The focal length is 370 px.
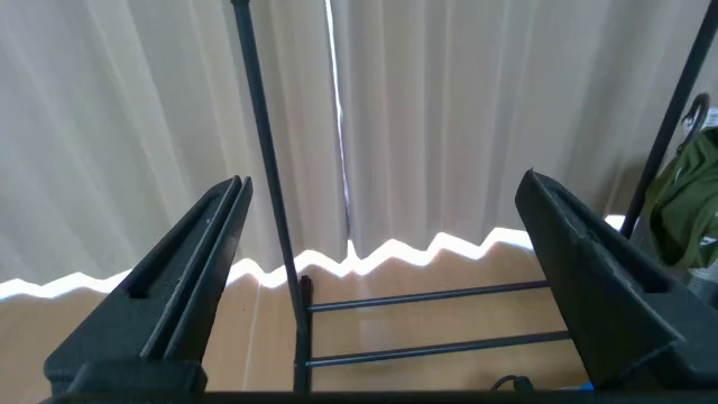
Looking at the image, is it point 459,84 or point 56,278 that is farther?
point 56,278

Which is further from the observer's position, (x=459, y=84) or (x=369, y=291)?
(x=369, y=291)

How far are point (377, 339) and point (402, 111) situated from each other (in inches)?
22.11

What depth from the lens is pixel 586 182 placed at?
1.04 m

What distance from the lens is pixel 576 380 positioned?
78.0 cm

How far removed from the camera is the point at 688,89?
2.131 feet

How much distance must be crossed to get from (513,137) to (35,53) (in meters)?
1.10

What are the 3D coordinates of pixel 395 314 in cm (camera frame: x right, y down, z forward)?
(10.8, 30.1, 95.3)

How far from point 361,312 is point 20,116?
3.043 feet

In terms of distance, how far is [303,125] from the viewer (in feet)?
2.92

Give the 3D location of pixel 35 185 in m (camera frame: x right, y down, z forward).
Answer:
(-0.807, -0.034, 0.921)

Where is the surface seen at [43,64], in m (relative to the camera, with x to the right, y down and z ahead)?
(-0.657, -0.285, 0.771)

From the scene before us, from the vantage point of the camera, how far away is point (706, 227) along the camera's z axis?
55.0 cm

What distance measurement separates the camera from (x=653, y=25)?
2.694 feet

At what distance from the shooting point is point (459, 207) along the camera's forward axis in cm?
105.3

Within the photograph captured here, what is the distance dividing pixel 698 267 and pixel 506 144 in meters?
0.48

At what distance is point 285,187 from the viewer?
0.95 m

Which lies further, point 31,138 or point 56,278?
point 56,278

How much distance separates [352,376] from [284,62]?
2.371 ft

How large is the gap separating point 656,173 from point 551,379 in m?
0.48

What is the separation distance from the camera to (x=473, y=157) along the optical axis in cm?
96.3
